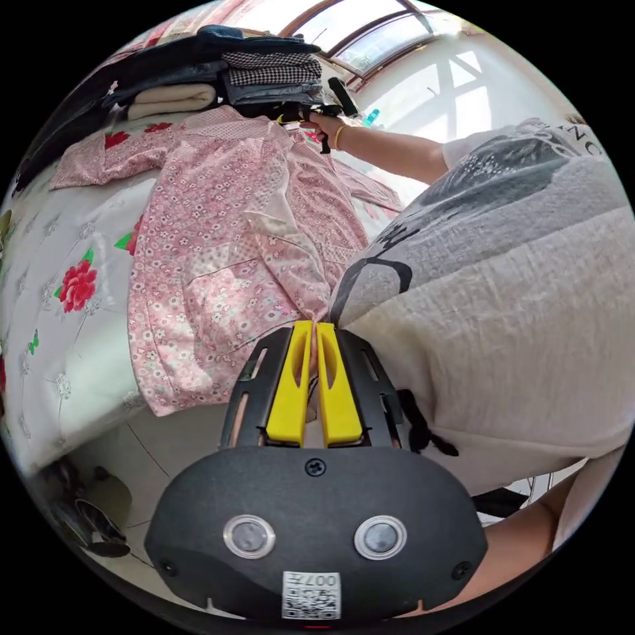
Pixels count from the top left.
What is the distance between the camera and the surface at [216, 392]?
approximately 226 mm

Distance, the surface at [174, 360] to the surface at [204, 370]?
approximately 45 mm

I'd like the distance from the camera to the surface at [350, 404].
approximately 72 mm

